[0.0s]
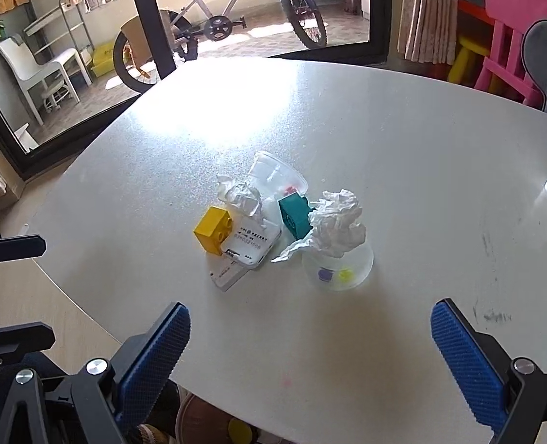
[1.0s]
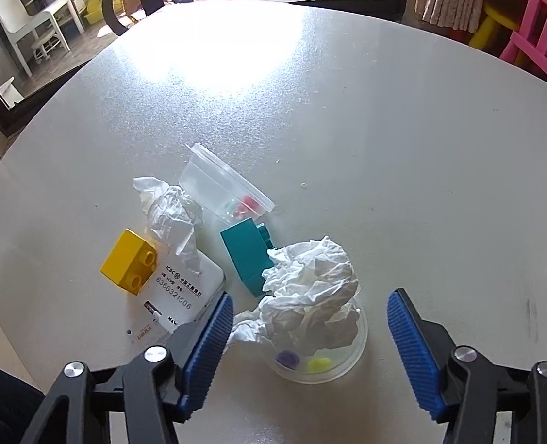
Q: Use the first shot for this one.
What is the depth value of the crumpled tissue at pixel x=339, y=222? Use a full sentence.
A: The z-distance from the camera to the crumpled tissue at pixel x=339, y=222 is 20.7 cm.
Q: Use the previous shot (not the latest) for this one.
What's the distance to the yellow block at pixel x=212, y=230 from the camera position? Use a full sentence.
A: Along the camera's viewing axis, the yellow block at pixel x=212, y=230 is 25.7 cm out.
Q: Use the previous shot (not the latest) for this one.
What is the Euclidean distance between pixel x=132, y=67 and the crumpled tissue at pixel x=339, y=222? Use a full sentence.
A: Going straight from pixel x=132, y=67 to the crumpled tissue at pixel x=339, y=222 covers 180.7 cm.
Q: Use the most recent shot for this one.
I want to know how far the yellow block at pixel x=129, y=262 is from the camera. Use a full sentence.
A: The range from the camera to the yellow block at pixel x=129, y=262 is 15.7 cm.
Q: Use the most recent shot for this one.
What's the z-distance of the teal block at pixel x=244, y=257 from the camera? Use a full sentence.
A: The teal block at pixel x=244, y=257 appears at a camera distance of 14.9 cm.
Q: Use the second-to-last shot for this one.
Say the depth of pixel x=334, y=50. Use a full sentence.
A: The camera is separated from pixel x=334, y=50 by 133.1 cm.
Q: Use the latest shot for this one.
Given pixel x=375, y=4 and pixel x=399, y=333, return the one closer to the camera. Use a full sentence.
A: Comparing pixel x=375, y=4 and pixel x=399, y=333, the smaller distance from the camera belongs to pixel x=399, y=333.
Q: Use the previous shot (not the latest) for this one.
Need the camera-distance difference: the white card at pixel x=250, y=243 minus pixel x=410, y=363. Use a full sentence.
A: Seen from the camera, the white card at pixel x=250, y=243 lies further off than pixel x=410, y=363 by about 7.1 cm.
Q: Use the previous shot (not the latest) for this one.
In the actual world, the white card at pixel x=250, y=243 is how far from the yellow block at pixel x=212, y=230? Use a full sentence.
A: The direct distance between the white card at pixel x=250, y=243 and the yellow block at pixel x=212, y=230 works out to 3.5 cm.
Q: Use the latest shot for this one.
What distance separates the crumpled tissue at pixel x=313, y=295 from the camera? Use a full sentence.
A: The range from the camera to the crumpled tissue at pixel x=313, y=295 is 10.6 cm.
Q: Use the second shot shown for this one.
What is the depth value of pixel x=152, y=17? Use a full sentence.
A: The range from the camera to pixel x=152, y=17 is 43.7 cm.
